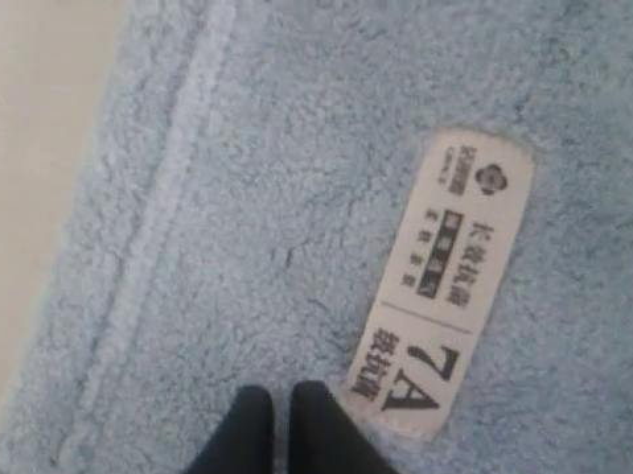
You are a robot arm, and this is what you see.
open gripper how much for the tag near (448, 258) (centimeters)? 2.1
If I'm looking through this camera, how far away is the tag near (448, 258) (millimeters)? 128
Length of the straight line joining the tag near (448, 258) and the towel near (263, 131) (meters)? 0.045
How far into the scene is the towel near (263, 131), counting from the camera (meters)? 0.134
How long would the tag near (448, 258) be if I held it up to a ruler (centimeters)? 6.0
